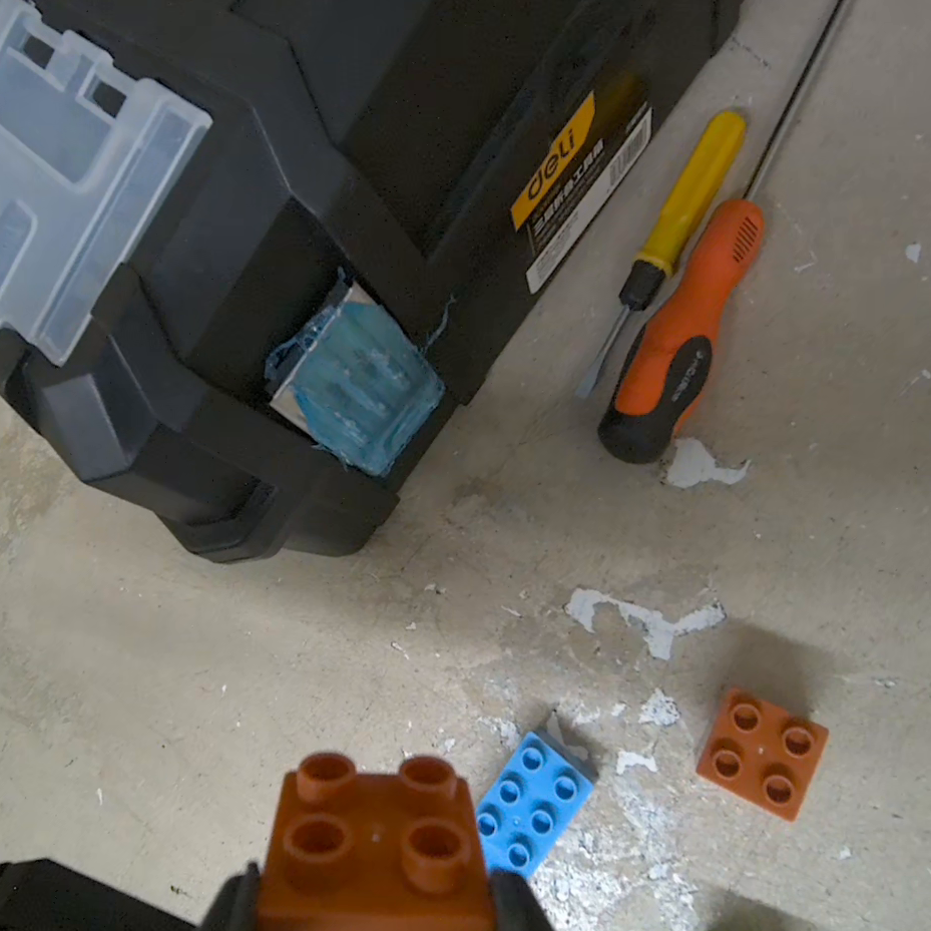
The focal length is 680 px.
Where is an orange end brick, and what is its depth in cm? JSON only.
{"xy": [375, 900], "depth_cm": 8.7}
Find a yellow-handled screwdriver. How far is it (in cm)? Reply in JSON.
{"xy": [682, 211], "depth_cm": 29.3}
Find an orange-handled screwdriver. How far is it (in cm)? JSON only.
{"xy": [668, 366], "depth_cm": 26.9}
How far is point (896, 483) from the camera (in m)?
0.259
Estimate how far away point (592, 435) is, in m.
0.310
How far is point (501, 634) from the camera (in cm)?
31.3
